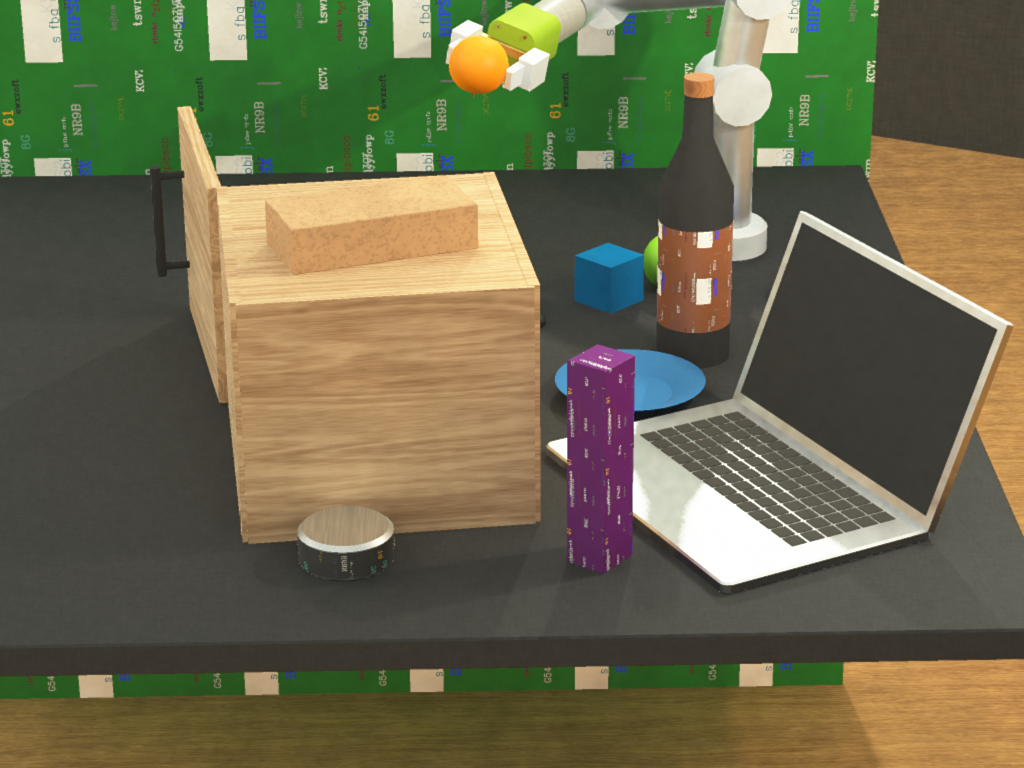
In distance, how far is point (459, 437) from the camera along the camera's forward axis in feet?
7.62

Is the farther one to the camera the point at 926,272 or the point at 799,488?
the point at 926,272

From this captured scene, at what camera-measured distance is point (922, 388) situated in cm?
235.9

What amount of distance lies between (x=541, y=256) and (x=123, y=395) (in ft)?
1.87

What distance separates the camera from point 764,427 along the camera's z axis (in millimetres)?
2524

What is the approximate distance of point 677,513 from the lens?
235.8 cm

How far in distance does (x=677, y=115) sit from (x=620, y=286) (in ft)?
1.55

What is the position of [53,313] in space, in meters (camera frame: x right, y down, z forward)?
(-0.498, -0.077, 2.830)

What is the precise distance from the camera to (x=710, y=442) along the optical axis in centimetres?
249.2

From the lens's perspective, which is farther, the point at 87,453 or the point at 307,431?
the point at 87,453

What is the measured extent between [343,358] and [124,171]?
104.7 centimetres

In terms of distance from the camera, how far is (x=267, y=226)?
2361 mm

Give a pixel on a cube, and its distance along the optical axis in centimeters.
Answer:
(609, 277), 280.4 centimeters

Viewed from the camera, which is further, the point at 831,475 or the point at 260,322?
the point at 831,475

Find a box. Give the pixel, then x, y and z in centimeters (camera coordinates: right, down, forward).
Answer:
(600, 457), at (7.6, 6.3, 223.4)

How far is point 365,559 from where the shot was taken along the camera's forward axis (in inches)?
88.99

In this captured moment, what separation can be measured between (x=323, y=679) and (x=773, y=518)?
1323 millimetres

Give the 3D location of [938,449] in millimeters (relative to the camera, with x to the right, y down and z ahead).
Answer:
(382, 59, 2329)

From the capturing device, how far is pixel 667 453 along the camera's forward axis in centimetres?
247.0
